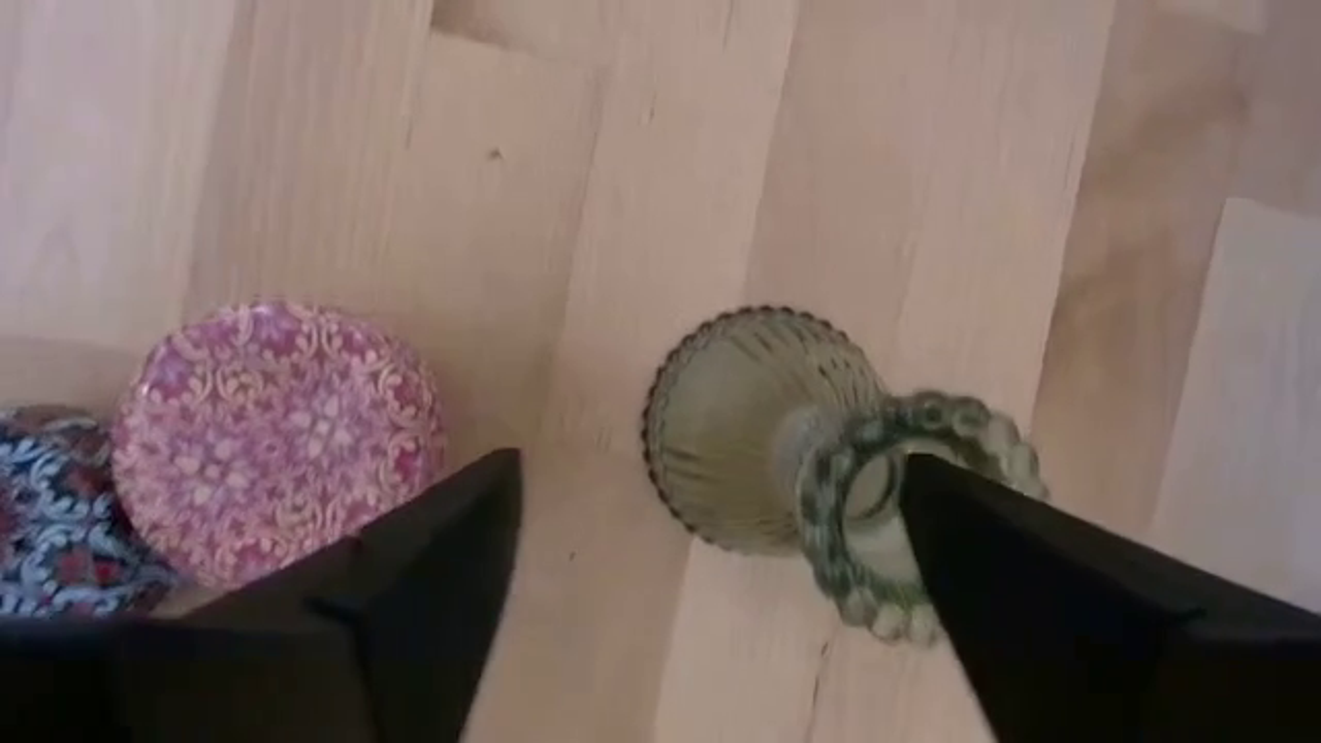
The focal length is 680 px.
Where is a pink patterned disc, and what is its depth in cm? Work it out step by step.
Position in the image: (281, 432)
Opposite edges: (124, 503), (416, 353)
Apparent size = √((416 - 124)² + (503 - 353)²) = 328 px
Actual size ≈ 6.2 cm
Distance = focal length · actual size / apparent size = 680 · 6.2 / 328 = 12.9 cm
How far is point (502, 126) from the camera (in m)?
0.17
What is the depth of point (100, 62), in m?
0.16
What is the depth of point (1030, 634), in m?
0.08
